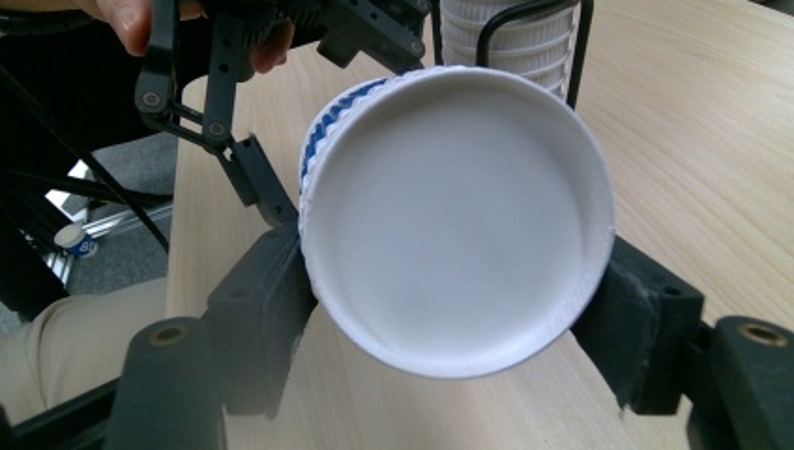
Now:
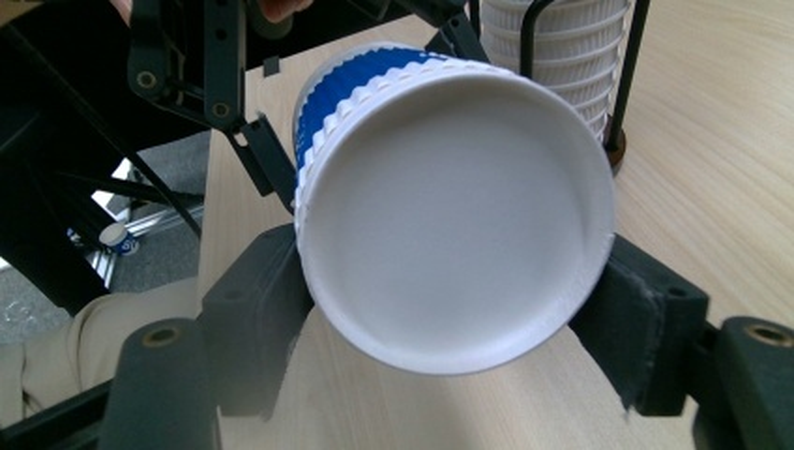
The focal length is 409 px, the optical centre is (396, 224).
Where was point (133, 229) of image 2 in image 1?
[91, 231]
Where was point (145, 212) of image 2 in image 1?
[104, 213]
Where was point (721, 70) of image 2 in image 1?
[659, 85]
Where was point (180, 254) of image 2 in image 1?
[143, 256]
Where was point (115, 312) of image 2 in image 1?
[77, 314]
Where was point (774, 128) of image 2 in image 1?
[700, 139]
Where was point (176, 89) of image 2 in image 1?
moved
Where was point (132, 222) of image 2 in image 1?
[89, 223]
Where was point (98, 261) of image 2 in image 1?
[53, 263]
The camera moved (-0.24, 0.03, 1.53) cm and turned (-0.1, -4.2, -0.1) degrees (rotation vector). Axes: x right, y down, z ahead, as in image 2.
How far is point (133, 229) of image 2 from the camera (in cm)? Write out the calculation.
Same point in image 1: (91, 231)
Lens distortion: small
With the camera's turn undone = (91, 231) rotated by (0.1, 4.2, 0.1) degrees = (135, 229)
Parallax in x = 135 − 133 = 2 px, too small to triangulate
Depth by eye ≈ 141.3 cm
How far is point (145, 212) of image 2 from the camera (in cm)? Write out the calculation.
Same point in image 1: (104, 213)
Lens distortion: small
With the camera's turn undone = (104, 213) rotated by (0.1, 4.2, 0.1) degrees = (147, 212)
Parallax in x = 147 − 145 = 2 px, too small to triangulate
Depth by eye ≈ 146.5 cm
